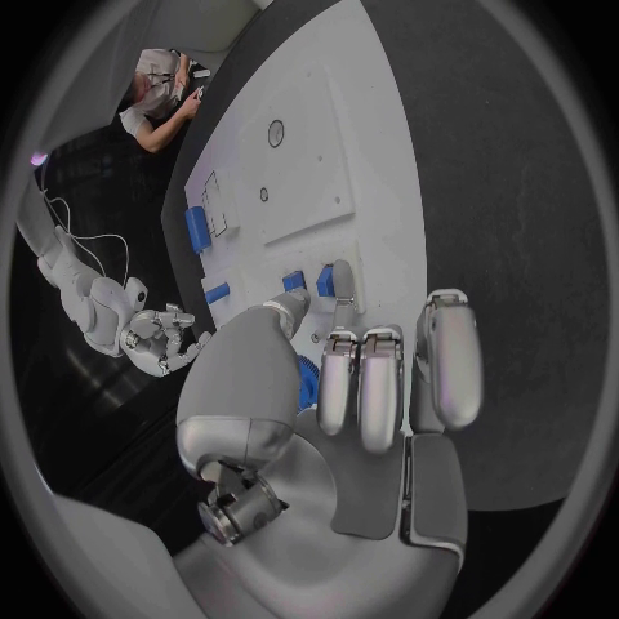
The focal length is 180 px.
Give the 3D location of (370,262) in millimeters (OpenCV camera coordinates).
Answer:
(46, -30, 134)

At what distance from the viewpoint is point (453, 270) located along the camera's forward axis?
0.335 feet

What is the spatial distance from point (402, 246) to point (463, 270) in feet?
0.16

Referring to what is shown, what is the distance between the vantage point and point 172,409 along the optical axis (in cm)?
103.8

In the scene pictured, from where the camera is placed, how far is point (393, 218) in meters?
0.11

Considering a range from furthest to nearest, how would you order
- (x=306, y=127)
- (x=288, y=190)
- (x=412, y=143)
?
(x=288, y=190)
(x=306, y=127)
(x=412, y=143)

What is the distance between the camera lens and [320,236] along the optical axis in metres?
0.15

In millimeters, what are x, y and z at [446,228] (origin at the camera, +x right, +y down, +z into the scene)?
(94, -45, 97)

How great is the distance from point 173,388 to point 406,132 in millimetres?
1664

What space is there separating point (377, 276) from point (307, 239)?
69 mm

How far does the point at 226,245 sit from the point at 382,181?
228 millimetres

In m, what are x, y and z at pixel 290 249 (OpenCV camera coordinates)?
(-0.022, -0.050, 0.175)

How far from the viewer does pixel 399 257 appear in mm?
120

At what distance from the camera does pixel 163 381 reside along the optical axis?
1036 mm

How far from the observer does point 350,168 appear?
0.12 metres

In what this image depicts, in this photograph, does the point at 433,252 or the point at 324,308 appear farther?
the point at 324,308

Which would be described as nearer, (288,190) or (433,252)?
(433,252)

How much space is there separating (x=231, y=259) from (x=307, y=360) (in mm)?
164

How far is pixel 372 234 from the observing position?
125mm

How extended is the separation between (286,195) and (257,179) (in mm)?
45

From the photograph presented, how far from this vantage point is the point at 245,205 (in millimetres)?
192

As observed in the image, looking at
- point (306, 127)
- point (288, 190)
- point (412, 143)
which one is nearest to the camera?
point (412, 143)

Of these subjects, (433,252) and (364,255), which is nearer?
(433,252)
